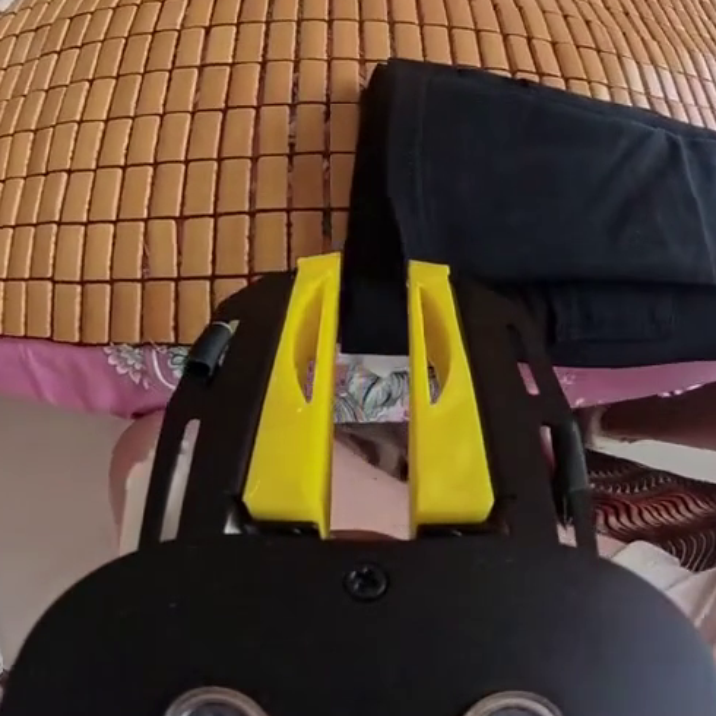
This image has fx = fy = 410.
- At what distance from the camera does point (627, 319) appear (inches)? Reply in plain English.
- Point (627, 319) has a depth from the camera of 8.8 in.
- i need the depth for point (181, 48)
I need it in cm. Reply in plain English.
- The distance from the camera to point (181, 48) is 23.0 cm.
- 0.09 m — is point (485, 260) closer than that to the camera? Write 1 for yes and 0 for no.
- 0
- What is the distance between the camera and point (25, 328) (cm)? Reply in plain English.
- From the viewpoint of this photo, point (25, 328) is 23.1 cm away.
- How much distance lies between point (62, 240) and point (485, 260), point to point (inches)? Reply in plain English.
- Between point (62, 240) and point (485, 260), the distance is 10.7 in.
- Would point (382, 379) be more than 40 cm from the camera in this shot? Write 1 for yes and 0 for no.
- 0
